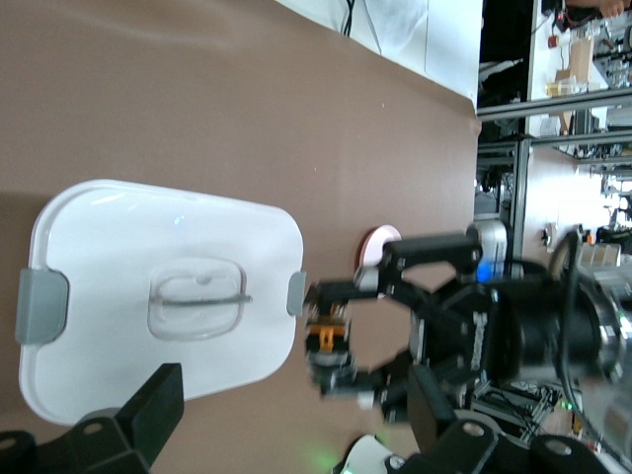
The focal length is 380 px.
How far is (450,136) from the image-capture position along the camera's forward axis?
1.19m

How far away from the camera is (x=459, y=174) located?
125.4cm

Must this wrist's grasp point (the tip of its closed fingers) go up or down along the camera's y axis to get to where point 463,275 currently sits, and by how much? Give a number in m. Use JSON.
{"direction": "up", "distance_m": 0.037}

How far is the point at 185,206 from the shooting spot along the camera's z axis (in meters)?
0.42

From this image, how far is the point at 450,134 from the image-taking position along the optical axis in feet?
3.90

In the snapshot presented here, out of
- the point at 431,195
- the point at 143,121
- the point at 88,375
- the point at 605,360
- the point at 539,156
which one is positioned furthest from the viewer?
the point at 539,156

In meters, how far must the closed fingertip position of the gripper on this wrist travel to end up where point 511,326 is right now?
0.17

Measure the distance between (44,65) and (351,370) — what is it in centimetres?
48.2

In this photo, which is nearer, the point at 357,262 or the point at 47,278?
the point at 47,278

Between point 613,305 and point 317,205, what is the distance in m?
0.59

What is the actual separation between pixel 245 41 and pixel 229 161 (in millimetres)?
201

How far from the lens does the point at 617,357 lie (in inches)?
9.45

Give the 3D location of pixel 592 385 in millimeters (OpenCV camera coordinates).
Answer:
(181, 96, 252)

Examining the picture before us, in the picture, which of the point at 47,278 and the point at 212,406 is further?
the point at 212,406

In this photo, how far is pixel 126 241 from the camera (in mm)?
377

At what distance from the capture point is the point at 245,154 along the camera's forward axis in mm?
650

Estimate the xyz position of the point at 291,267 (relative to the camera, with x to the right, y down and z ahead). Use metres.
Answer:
(-0.039, 0.037, 0.543)

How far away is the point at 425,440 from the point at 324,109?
28.90 inches

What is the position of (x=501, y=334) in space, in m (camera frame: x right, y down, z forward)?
(0.125, 0.064, 0.262)

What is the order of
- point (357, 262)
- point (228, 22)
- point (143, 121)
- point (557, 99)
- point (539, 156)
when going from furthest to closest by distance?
point (539, 156)
point (557, 99)
point (357, 262)
point (228, 22)
point (143, 121)

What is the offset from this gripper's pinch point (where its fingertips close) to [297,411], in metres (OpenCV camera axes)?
(-0.034, 0.293, 0.632)

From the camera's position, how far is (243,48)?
629 millimetres

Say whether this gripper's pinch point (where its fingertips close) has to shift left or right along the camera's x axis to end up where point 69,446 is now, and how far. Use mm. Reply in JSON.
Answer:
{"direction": "left", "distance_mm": 54}

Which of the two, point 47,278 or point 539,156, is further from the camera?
point 539,156

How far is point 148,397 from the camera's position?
0.404 ft

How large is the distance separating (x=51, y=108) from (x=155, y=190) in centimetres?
18.8

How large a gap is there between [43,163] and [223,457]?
547 mm
